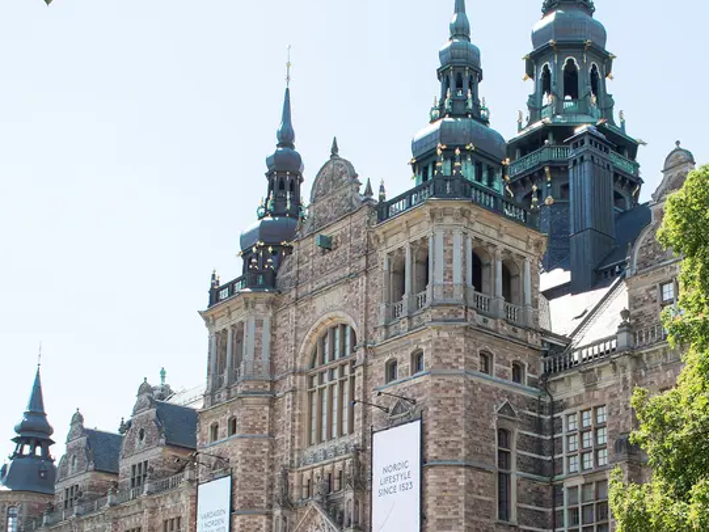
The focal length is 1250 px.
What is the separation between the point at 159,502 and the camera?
6187 centimetres

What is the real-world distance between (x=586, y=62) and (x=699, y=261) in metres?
37.8

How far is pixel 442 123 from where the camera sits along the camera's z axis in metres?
48.9

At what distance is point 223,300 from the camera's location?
54.9 meters

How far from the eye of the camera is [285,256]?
5692cm

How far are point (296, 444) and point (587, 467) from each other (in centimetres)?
1211

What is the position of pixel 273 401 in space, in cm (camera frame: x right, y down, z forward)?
(-324, 547, 5088)

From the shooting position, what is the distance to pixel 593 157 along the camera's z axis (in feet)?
187

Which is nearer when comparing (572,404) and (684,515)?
(684,515)

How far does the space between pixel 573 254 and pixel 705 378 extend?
29.0m

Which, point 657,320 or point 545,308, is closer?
point 657,320

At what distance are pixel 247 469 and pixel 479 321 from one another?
12.4 meters

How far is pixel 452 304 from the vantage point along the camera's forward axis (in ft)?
142

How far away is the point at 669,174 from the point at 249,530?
70.1 feet

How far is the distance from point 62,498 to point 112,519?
30.5 ft

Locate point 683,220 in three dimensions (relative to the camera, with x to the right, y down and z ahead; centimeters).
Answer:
(726, -103, 2728)

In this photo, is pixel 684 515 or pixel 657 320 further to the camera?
pixel 657 320

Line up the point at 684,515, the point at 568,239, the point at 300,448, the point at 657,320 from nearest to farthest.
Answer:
1. the point at 684,515
2. the point at 657,320
3. the point at 300,448
4. the point at 568,239

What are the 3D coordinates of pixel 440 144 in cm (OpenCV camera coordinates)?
(333, -461, 4829)

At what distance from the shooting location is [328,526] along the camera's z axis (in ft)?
149

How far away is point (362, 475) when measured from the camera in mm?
45048

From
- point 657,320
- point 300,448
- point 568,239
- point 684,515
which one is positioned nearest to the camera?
point 684,515

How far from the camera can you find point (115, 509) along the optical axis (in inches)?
2624
